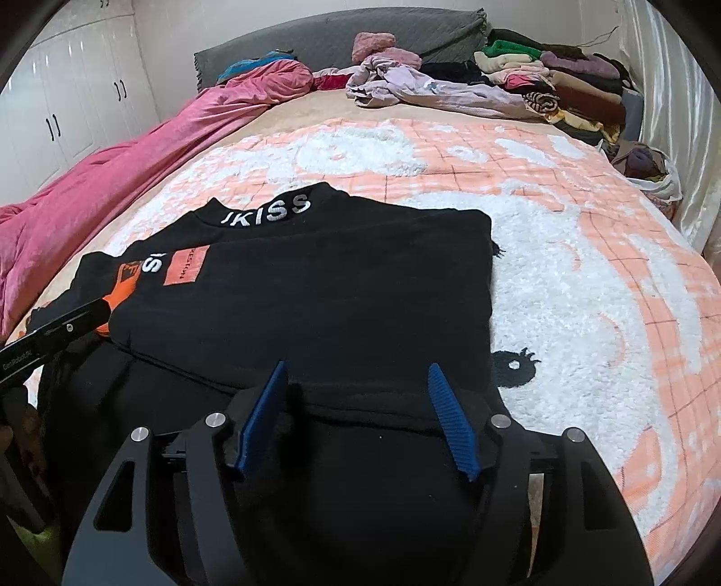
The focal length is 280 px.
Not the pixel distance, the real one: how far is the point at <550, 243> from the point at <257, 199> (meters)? It's about 0.312 meters.
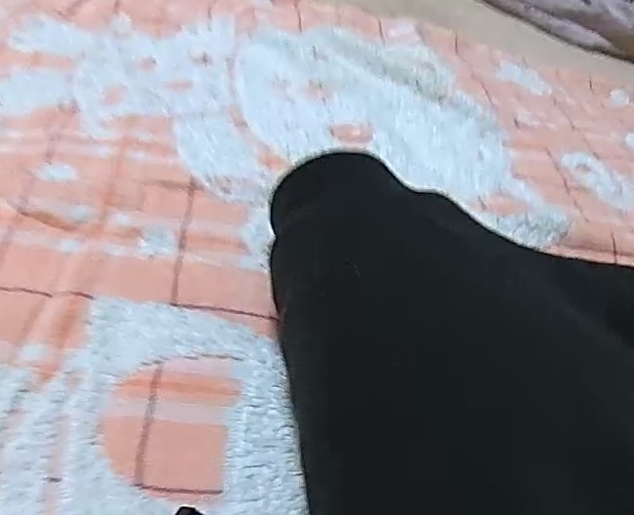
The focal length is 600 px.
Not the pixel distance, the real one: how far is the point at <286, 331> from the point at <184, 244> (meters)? It's about 0.078 meters.
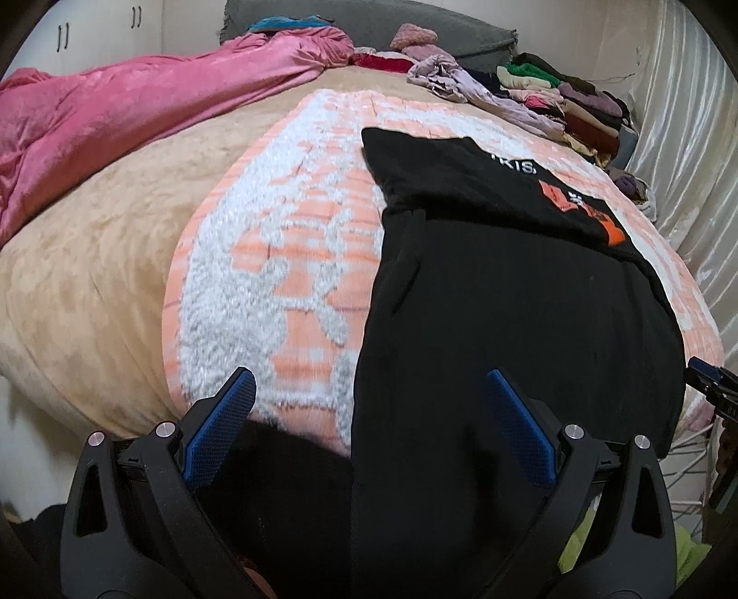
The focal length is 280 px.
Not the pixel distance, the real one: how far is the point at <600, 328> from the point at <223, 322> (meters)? It's about 0.278 meters.
